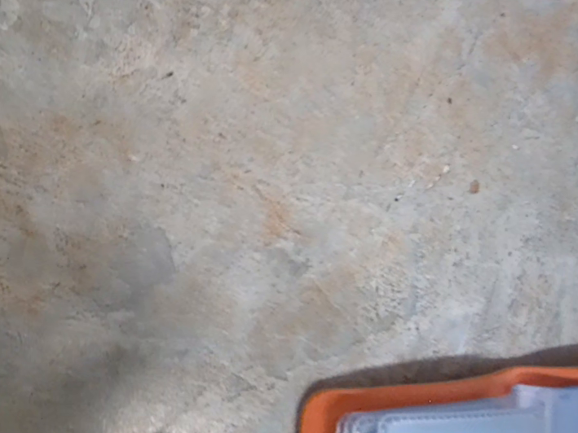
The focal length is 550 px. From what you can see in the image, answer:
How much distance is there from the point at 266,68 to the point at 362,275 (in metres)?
0.06

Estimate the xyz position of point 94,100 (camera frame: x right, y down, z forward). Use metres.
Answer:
(-0.040, -0.023, 0.111)

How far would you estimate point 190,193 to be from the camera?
128mm

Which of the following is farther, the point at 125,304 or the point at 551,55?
the point at 551,55

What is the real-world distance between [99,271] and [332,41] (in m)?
0.08

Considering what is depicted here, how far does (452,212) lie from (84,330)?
112 millimetres

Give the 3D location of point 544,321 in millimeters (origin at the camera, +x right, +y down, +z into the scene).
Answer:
(72, 30, 212)

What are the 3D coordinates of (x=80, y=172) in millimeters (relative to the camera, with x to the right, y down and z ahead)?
(-43, -8, 110)

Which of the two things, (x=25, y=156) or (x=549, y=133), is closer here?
(x=25, y=156)

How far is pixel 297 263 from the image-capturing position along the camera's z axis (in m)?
0.15

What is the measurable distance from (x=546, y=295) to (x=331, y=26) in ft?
0.36

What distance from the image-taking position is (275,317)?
0.480 feet

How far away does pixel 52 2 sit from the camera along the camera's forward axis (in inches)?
4.09

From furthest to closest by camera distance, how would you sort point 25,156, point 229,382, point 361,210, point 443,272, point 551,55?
1. point 551,55
2. point 443,272
3. point 361,210
4. point 229,382
5. point 25,156

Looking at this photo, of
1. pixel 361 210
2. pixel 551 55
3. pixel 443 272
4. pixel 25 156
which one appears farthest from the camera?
pixel 551 55

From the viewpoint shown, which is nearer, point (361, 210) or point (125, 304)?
point (125, 304)

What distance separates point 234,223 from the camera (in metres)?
0.14

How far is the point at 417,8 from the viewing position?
169mm

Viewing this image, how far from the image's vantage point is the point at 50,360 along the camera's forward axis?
0.357 feet

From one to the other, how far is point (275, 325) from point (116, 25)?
7.9cm

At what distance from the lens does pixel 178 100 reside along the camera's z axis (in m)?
0.12

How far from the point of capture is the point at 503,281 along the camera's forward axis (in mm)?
199

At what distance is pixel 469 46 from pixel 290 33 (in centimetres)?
6.1
